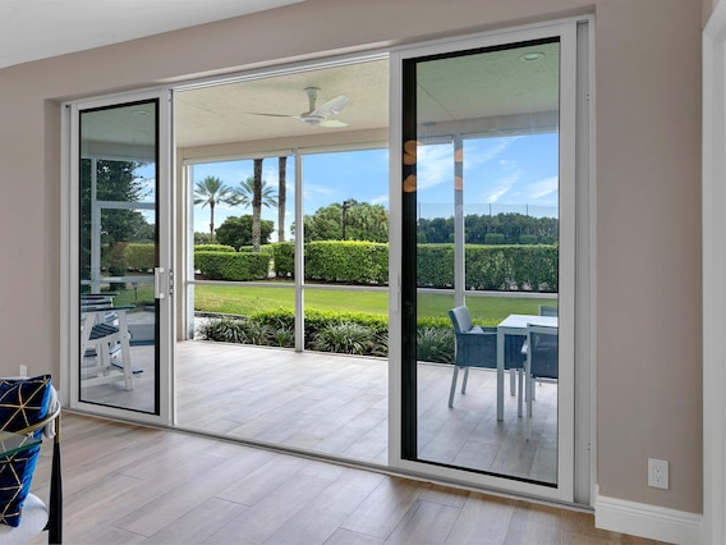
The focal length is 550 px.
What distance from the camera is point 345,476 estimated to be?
3.07 m

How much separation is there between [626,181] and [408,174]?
3.62 feet

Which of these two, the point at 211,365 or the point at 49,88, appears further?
the point at 211,365

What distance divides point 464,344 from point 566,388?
56cm

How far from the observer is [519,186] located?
287 centimetres

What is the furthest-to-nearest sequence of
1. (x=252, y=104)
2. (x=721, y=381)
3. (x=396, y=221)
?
(x=252, y=104)
(x=396, y=221)
(x=721, y=381)

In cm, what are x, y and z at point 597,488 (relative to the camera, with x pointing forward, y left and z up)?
(261, -110, -101)

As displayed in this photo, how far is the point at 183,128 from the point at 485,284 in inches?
202

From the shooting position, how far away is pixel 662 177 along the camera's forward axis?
8.11 feet

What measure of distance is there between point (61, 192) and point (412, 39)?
2.98m

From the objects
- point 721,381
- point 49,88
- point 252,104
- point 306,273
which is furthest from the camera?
point 306,273

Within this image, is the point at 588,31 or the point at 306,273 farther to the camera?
the point at 306,273

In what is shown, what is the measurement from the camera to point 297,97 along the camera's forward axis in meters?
5.55

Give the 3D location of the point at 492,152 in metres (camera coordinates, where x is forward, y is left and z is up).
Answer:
(2.91, -0.68, 0.63)

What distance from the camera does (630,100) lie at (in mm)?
2526

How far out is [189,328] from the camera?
26.7 feet

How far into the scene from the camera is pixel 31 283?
423 cm

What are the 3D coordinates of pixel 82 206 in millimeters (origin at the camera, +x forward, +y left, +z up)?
(4234, 2171, 509)

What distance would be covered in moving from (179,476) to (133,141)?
2.39 metres

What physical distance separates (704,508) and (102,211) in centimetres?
412

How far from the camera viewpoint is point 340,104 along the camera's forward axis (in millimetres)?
4763

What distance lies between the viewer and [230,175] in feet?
28.4

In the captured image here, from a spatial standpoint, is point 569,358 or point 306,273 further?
point 306,273
